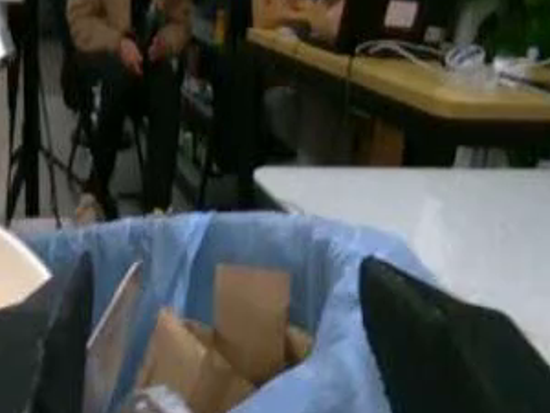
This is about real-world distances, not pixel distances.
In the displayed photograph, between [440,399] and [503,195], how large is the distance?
1.919ft

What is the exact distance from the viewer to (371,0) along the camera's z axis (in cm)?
168.4

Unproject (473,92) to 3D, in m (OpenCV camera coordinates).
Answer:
(0.415, -0.178, 1.404)

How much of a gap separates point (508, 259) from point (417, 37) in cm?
135.8

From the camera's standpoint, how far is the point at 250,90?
2.143 metres

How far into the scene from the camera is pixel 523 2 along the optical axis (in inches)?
102.86

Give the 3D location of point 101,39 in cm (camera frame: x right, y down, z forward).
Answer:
(-66.2, -47.5, 222.4)

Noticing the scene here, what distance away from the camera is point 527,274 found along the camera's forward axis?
19.13 inches

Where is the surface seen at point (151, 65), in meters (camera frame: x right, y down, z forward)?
(-0.501, -0.420, 2.361)

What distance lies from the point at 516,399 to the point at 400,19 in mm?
1730

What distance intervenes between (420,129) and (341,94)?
1.033 feet

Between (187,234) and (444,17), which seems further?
(444,17)

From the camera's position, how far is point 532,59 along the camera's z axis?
193.2 cm

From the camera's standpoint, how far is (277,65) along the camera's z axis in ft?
6.285

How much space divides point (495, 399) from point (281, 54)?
182.4 cm

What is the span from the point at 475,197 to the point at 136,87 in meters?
1.870

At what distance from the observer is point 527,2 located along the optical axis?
8.339 feet

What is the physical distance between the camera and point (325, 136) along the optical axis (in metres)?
2.099

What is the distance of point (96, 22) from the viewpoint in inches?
87.64
